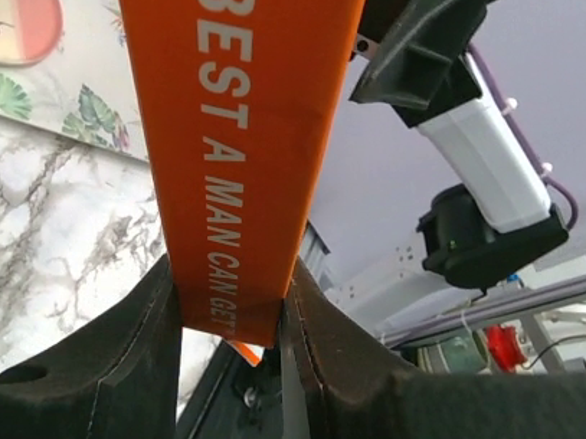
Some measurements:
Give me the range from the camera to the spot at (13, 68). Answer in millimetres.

approx. 624 millimetres

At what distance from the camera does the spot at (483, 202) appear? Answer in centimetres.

approx. 50.9 centimetres

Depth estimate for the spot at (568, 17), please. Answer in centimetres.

approx. 77.9 centimetres

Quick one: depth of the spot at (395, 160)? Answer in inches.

approx. 37.9 inches

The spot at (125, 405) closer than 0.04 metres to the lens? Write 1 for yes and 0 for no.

0

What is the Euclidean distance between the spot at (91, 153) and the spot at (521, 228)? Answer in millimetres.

approx. 497 millimetres

